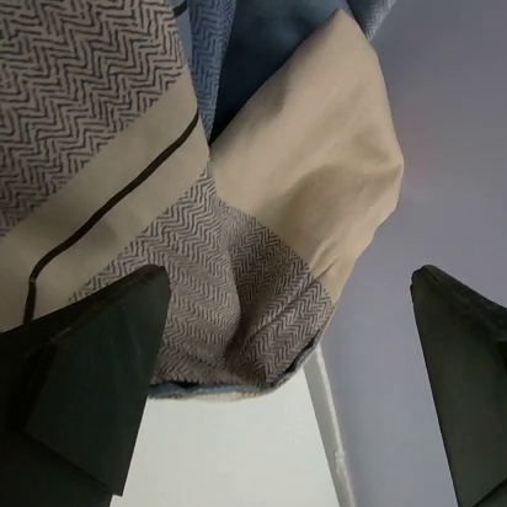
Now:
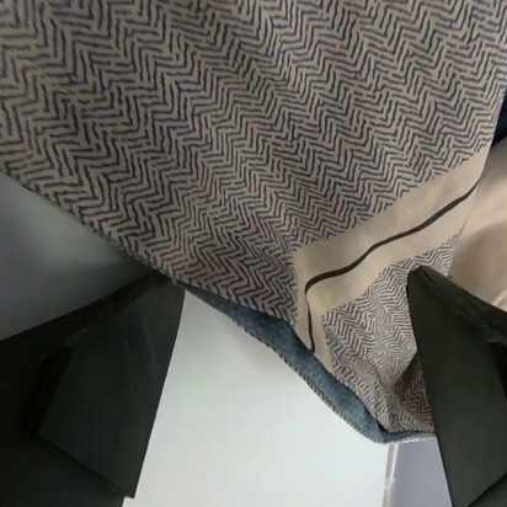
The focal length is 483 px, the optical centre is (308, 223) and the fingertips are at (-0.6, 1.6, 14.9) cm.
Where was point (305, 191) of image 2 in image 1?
out of view
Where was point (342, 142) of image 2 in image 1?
out of view
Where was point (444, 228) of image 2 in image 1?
[171, 180]
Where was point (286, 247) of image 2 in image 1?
out of view
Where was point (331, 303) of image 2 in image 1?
[73, 282]
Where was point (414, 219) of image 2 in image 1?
[125, 174]
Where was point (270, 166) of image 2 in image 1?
out of view
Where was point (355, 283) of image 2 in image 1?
[90, 256]
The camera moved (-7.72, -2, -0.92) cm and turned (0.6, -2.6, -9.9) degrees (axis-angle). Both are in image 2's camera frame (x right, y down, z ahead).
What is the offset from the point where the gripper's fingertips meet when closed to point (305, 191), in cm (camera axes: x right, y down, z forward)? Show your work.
In image 1: out of view, so can't triangulate
Depth ≈ 14.0 cm
Right of the camera = (x - centre x) * depth / focal length = (305 - 308) * 14.0 / 483 = -0.1 cm
Down from the camera = (y - centre y) * depth / focal length = (191 - 223) * 14.0 / 483 = -0.9 cm
Offset = (right, down, depth) - fingertips = (-0.1, -0.9, 14.0) - (-0.6, 1.6, 14.9) = (0.5, -2.5, -0.9) cm
Is that point where the fingertips would close? no
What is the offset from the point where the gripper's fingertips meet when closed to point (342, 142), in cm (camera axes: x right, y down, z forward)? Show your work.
In image 1: out of view, so can't triangulate
Depth ≈ 13.4 cm
Right of the camera = (x - centre x) * depth / focal length = (342 - 308) * 13.4 / 483 = 0.9 cm
Down from the camera = (y - centre y) * depth / focal length = (142 - 223) * 13.4 / 483 = -2.2 cm
Offset = (right, down, depth) - fingertips = (0.9, -2.2, 13.4) - (-0.6, 1.6, 14.9) = (1.5, -3.8, -1.5) cm
Is that point where the fingertips would close? no
